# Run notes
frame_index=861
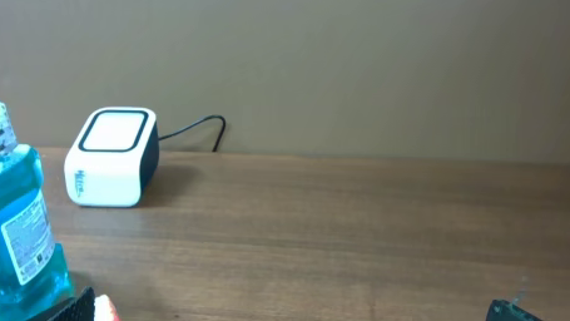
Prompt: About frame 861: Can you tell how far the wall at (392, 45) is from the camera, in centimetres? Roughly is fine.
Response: 57 centimetres

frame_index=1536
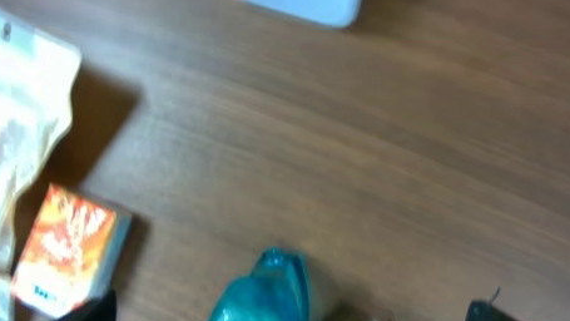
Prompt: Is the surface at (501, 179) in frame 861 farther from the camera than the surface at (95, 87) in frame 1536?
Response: yes

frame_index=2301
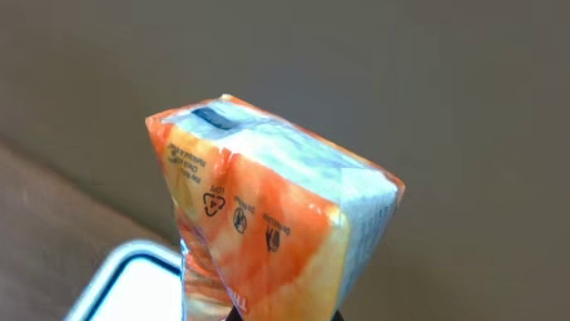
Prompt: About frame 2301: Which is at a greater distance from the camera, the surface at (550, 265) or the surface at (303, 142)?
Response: the surface at (550, 265)

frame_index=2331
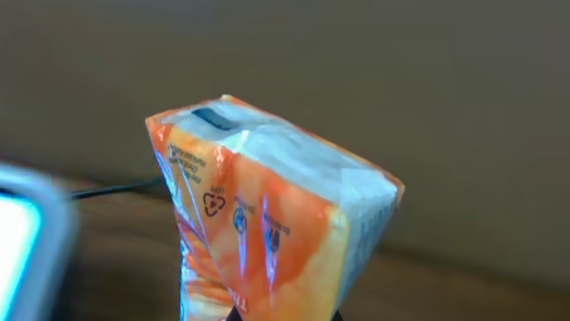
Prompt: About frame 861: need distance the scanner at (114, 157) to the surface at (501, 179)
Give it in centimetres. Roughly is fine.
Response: 51 centimetres

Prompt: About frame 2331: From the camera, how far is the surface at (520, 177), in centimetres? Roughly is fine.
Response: 26 centimetres

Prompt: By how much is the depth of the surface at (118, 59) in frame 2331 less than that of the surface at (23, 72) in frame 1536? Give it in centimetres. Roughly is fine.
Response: 6 centimetres

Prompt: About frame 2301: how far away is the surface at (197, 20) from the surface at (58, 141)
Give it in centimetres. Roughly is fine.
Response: 19 centimetres

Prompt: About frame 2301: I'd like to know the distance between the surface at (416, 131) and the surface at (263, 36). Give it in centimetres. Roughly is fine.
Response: 11 centimetres

